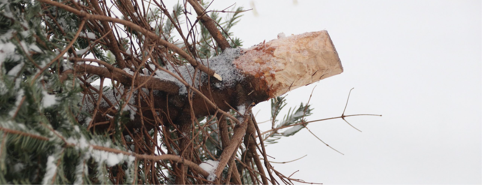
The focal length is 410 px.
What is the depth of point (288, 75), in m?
0.676
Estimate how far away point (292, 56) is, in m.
0.670
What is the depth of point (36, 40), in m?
0.498
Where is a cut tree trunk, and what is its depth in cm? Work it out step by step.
Pixel: (246, 86)
Edge pixels: (94, 128), (335, 49)
Size in the image = sqrt((335 - 94)^2 + (128 - 49)^2) = 254 px
Physical size ≈ 42.0 cm
Distance = focal length * physical size / size in the image = 410 * 42.0 / 254 = 67.8 cm
